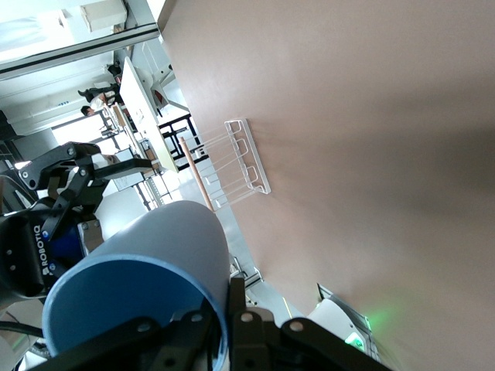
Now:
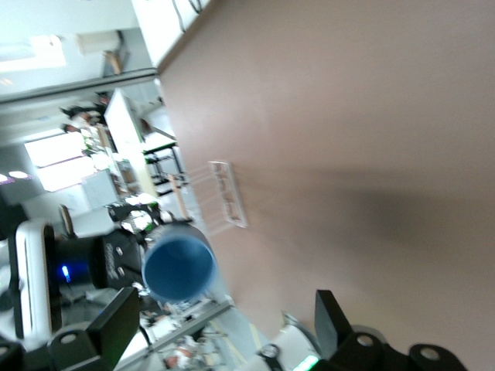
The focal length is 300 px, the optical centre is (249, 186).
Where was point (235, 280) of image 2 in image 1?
[262, 252]
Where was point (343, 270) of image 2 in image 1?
[392, 235]
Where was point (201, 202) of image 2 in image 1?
[220, 170]
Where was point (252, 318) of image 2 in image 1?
[282, 290]
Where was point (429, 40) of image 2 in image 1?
out of view
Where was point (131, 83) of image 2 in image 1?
[132, 43]
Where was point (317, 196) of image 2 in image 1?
[357, 145]
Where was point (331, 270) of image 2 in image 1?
[376, 236]
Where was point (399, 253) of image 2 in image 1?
[480, 208]
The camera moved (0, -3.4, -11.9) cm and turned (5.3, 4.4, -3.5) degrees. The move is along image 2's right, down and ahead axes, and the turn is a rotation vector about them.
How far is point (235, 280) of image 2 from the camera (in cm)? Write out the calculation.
Same point in image 1: (262, 252)
Lens distortion: small
Corrected for the turn = (262, 252) rotated by (-5.3, -4.4, 3.5) degrees = (234, 282)
Shift in y = 282 - 280 = 2 px, too small to triangulate
Estimated depth: about 137.4 cm
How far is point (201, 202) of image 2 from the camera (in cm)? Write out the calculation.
Same point in image 1: (220, 170)
Lens distortion: small
Corrected for the turn = (220, 170) rotated by (-5.3, -4.4, 3.5) degrees = (197, 195)
Shift in y = 195 - 202 = -7 px, too small to triangulate
Estimated depth: about 139.3 cm
